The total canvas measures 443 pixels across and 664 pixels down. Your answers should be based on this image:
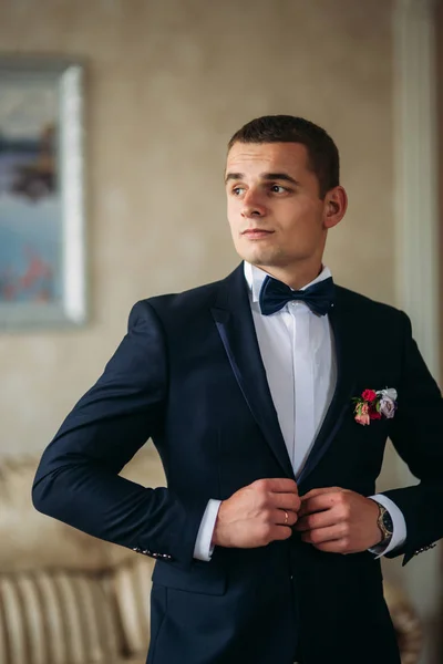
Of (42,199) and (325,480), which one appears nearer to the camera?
(325,480)

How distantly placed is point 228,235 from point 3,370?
3.29ft

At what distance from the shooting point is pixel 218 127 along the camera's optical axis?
3574 millimetres

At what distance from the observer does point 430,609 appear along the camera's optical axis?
372cm

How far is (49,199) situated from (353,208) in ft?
3.95

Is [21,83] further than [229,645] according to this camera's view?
Yes

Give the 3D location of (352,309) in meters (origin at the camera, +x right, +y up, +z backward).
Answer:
(0.23, 0.04, -1.63)

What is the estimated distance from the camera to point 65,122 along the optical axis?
3463mm

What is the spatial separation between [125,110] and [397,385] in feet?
7.39

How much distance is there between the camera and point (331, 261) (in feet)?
12.1

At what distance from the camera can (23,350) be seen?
11.3ft

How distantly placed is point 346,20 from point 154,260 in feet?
4.10

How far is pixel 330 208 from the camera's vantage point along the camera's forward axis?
1.56 metres

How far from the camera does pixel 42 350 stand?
346 cm

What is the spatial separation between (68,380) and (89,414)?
6.98 feet

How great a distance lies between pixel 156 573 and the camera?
148 centimetres

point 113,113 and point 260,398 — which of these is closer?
point 260,398

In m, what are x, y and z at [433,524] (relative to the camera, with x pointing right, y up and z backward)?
(0.35, -0.32, -1.52)

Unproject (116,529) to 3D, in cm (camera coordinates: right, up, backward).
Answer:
(-15, -29, -133)

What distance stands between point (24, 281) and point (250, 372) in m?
2.17

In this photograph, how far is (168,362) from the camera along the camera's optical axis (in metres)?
1.43
